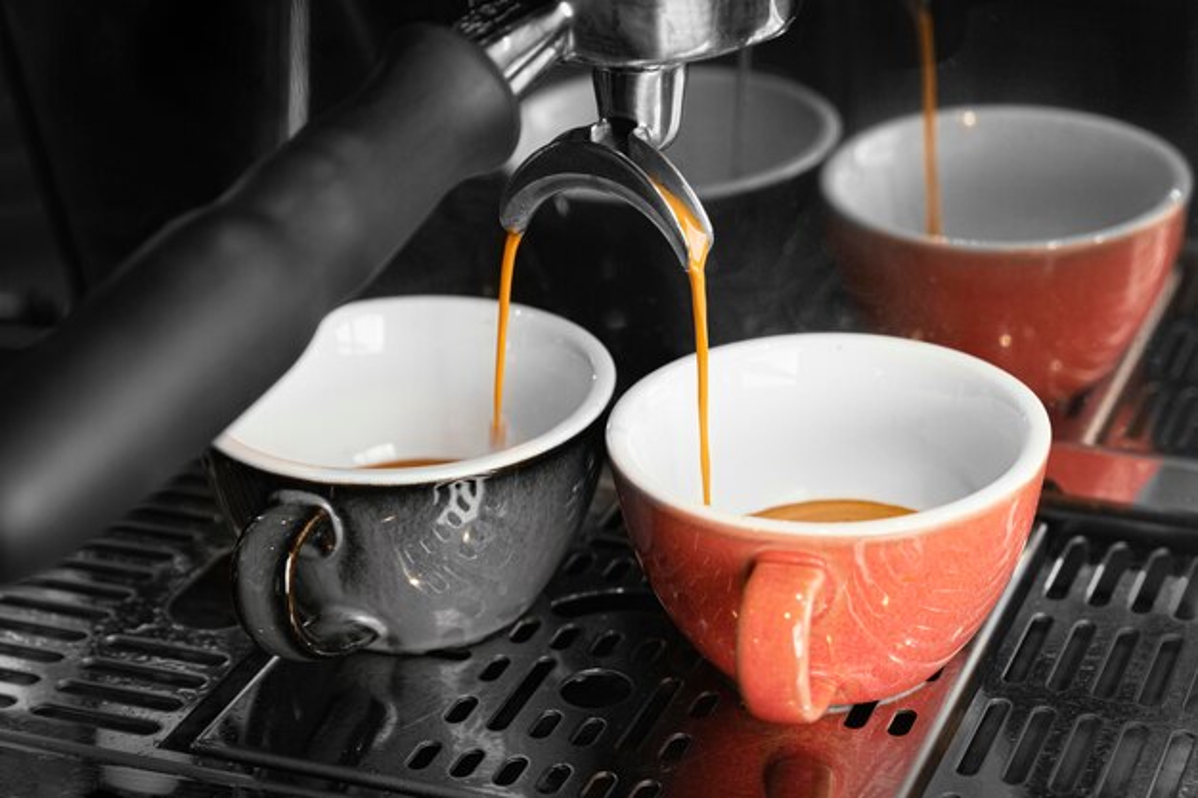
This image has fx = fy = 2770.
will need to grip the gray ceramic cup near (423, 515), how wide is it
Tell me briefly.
Roughly 10.0 cm.

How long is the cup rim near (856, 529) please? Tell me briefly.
That's around 9.3 cm.

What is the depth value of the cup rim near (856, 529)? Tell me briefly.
56.4 cm.

